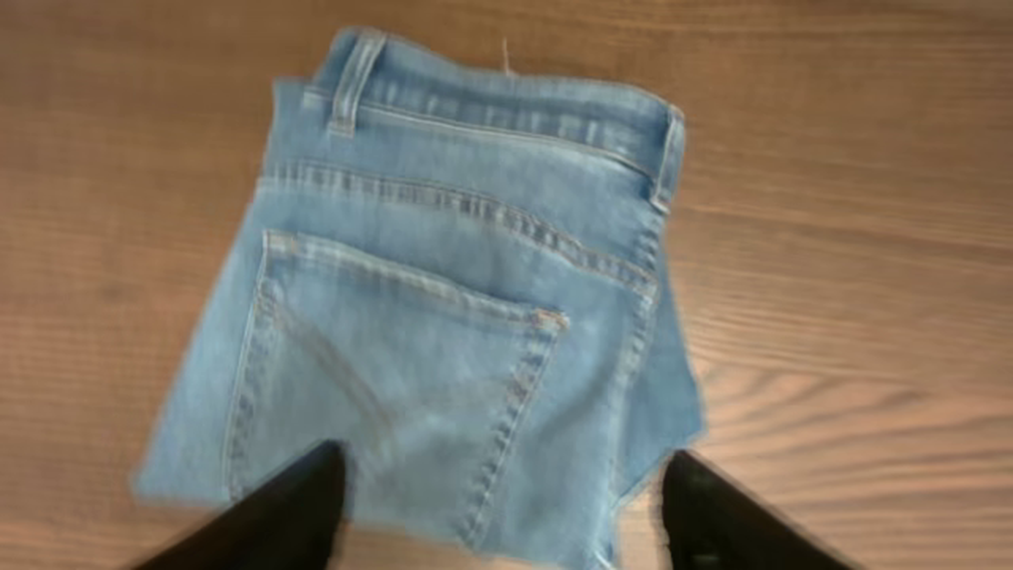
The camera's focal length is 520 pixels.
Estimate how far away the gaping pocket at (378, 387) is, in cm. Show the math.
Actual size ≈ 15.5 cm
Opposite edges: (240, 359), (521, 417)
Size in pixels = √((521 - 240)² + (417 - 359)²) = 287 px
Depth = focal length × actual size / size in pixels = 520 × 15.5 / 287 = 28.1 cm
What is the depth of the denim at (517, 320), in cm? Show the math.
Actual size ≈ 26.2 cm
Opposite edges: (227, 256), (683, 357)
Size in pixels = √((683 - 227)² + (357 - 256)²) = 467 px
Depth = focal length × actual size / size in pixels = 520 × 26.2 / 467 = 29.2 cm
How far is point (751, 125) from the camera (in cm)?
31.8
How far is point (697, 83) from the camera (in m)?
0.323
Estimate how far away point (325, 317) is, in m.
0.284
